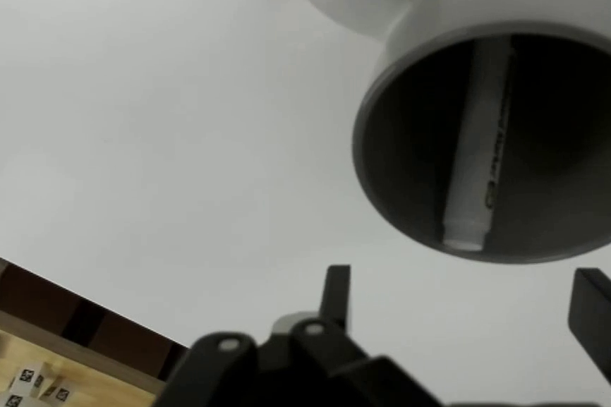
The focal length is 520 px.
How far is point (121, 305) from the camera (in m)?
0.57
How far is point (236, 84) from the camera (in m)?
0.30
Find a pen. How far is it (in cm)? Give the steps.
Position in the image: (480, 144)
Edges: (458, 138), (503, 146)
Apparent span = √((503 − 458)² + (146 − 138)²) = 46 px
Physical span ≈ 1.5 cm
Depth = focal length × physical span ÷ apparent span = 520 × 1.5 ÷ 46 = 17.0 cm
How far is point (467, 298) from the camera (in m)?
0.43
